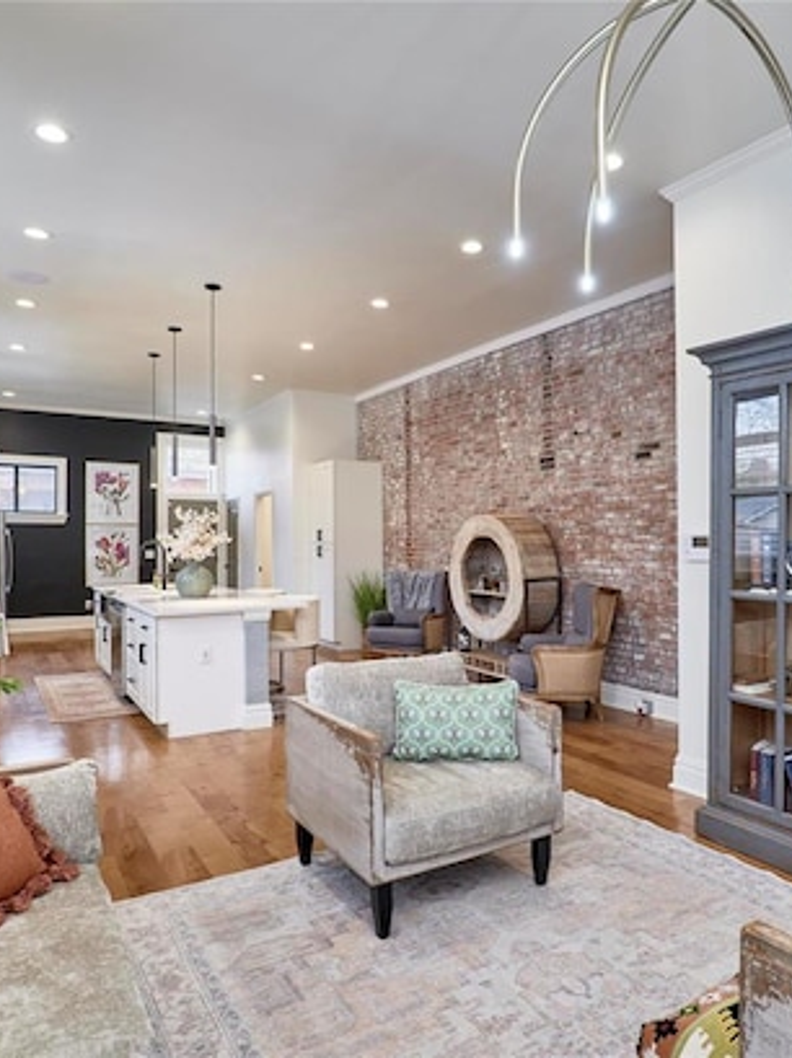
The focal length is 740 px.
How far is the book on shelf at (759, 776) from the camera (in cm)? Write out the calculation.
Edges: (764, 738), (762, 804)
Actual size: about 27.6 cm
Size in pixels = sqrt((764 - 762)^2 + (804 - 738)^2) = 66 px
Distance from the camera = focal length * actual size / size in pixels = 740 * 27.6 / 66 = 309.5 cm
